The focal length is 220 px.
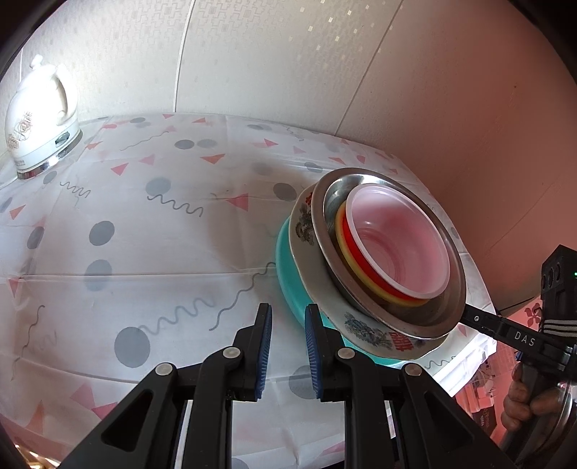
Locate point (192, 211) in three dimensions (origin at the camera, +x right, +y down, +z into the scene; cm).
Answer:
(-9.7, -4.2, 21.1)

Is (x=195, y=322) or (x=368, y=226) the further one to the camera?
(x=368, y=226)

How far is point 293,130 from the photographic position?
408 mm

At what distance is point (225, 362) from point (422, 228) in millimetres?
216

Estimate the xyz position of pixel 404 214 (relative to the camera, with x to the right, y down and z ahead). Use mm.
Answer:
(122, -39, 204)

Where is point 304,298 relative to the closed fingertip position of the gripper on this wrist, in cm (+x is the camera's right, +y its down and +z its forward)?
(1.4, 0.1, 3.9)

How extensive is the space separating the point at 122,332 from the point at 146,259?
67 mm

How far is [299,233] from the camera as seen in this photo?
0.567 feet

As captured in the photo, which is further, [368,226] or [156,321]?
[368,226]

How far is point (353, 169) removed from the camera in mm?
201

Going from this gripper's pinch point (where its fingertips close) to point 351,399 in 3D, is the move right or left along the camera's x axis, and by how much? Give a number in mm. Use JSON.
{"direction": "right", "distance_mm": 21}

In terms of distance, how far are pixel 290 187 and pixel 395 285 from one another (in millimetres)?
193

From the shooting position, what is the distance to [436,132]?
557mm

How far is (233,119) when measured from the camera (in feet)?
1.197

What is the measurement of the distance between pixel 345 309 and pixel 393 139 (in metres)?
0.639

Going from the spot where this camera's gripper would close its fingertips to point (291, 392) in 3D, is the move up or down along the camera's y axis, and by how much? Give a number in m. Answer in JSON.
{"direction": "down", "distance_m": 0.070}

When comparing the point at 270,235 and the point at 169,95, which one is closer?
the point at 270,235

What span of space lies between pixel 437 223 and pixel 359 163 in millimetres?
243

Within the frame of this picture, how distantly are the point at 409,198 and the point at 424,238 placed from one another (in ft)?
0.158

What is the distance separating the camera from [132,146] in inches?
9.58

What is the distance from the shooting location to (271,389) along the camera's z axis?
0.140 meters

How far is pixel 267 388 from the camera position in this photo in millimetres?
139

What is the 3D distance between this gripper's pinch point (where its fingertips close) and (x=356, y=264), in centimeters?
5.7

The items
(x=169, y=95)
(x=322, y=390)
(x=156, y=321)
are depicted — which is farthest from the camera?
(x=169, y=95)

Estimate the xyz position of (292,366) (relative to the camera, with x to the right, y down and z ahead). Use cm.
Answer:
(0.5, 8.8, 15.5)

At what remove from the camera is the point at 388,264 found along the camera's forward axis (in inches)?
8.40

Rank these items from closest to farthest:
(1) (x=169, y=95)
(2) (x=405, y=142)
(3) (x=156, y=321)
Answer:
1. (3) (x=156, y=321)
2. (1) (x=169, y=95)
3. (2) (x=405, y=142)
